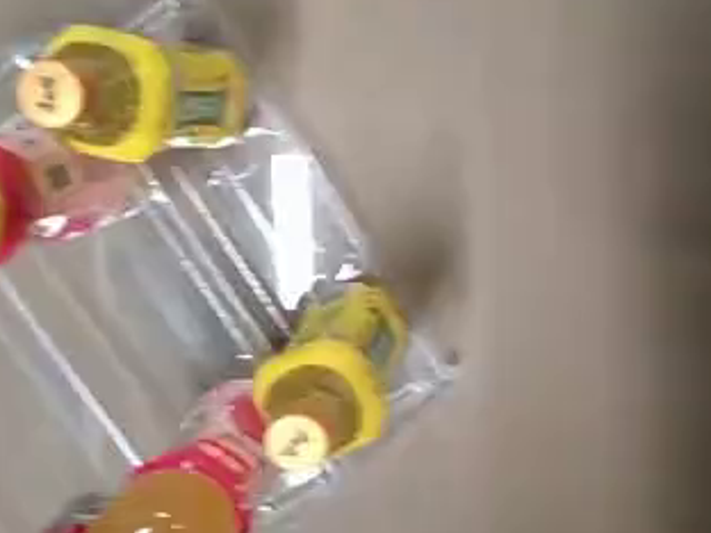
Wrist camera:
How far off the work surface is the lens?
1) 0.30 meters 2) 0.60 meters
2
